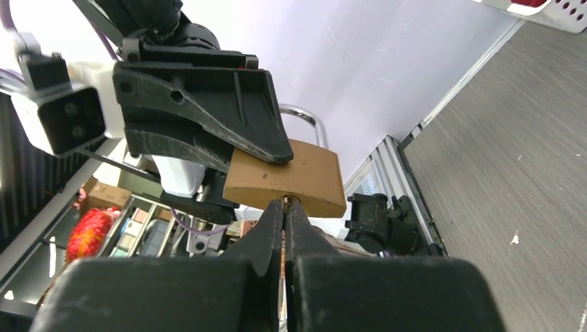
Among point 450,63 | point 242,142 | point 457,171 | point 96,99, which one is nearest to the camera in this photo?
point 242,142

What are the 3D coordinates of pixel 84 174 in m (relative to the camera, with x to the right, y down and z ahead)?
(-2.778, 0.067, 4.020)

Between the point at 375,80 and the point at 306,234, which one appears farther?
the point at 375,80

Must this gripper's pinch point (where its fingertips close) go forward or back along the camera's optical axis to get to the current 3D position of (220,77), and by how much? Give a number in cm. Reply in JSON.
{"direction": "forward", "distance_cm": 5.0}

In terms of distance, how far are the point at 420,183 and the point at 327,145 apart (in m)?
0.28

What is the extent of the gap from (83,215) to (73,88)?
438.8 cm

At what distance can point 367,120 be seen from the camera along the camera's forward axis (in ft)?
2.49

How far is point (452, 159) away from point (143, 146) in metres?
0.53

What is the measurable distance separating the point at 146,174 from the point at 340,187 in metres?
0.60

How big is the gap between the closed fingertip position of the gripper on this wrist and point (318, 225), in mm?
373

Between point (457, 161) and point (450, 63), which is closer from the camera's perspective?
point (457, 161)

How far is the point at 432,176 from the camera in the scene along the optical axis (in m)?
0.58

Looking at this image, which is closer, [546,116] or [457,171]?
[546,116]

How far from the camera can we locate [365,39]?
63.2 cm

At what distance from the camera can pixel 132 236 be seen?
12.269 feet

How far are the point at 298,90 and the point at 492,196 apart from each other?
449 mm

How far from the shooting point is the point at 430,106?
72.0 centimetres

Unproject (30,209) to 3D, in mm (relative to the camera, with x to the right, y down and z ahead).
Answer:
(-3032, 470, 3456)

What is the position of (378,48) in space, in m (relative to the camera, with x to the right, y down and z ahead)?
(0.191, -0.262, 0.644)

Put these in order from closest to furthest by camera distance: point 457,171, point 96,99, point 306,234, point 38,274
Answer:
point 306,234 < point 96,99 < point 457,171 < point 38,274

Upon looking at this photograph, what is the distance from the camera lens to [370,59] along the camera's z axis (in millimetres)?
659

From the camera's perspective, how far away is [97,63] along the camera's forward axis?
8.24 inches

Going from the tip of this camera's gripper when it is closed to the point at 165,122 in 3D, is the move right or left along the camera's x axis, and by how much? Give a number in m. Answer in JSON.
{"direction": "left", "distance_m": 0.085}

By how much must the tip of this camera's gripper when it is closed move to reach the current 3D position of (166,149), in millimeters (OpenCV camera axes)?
(-83, -32, 59)

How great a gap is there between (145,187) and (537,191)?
4584 millimetres

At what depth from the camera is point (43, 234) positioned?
352.8 cm

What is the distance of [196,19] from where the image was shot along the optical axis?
61.3 cm
